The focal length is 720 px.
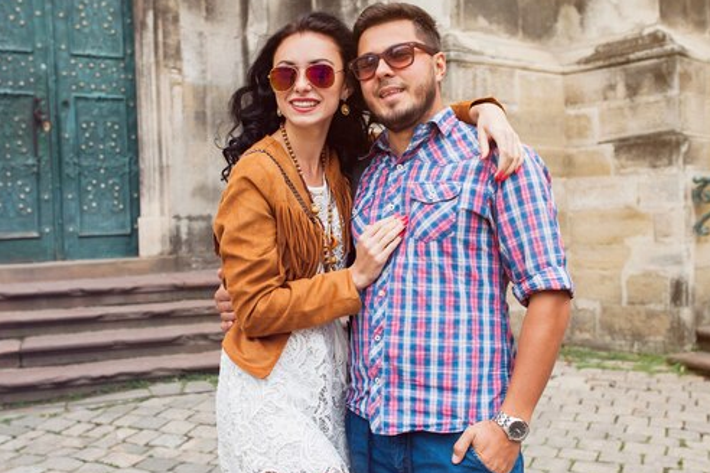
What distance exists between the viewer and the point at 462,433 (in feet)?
5.19

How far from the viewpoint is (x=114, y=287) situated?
615cm

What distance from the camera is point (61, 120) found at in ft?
23.3

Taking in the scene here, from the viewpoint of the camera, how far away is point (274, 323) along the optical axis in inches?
66.1

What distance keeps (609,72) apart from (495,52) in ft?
3.26

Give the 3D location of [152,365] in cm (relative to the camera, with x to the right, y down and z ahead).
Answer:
(-154, 98, 545)

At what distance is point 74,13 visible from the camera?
7125mm

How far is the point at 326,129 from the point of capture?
1954 millimetres

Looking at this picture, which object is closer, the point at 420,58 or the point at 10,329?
the point at 420,58

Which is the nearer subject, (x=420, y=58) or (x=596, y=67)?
(x=420, y=58)

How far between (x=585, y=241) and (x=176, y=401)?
12.1 feet

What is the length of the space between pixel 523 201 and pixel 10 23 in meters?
6.68

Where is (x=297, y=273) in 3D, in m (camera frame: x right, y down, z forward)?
(-0.14, 0.09, 1.78)

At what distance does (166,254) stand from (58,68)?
2112mm

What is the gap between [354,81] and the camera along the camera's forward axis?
6.46 ft

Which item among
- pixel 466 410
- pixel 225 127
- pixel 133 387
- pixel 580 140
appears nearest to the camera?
pixel 466 410

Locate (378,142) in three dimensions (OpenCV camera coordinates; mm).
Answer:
(63, -250, 1905)

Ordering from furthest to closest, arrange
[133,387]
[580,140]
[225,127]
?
[225,127], [580,140], [133,387]

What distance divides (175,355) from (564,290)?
4.65 m

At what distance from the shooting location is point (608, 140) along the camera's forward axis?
622 centimetres

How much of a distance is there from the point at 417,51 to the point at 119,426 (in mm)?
3672

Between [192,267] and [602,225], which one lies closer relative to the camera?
[602,225]

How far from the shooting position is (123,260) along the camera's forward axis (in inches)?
275
